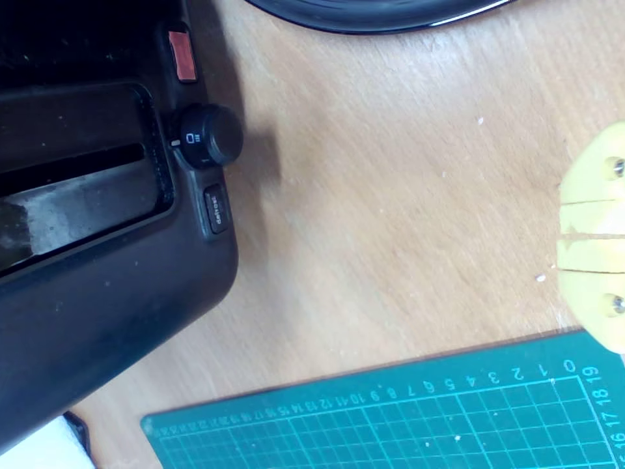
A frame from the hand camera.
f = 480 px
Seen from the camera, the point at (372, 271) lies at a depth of 32.1 cm.
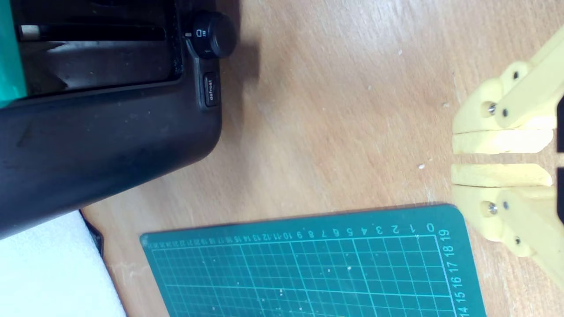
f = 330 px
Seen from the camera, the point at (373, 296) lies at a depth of 32.3 cm.
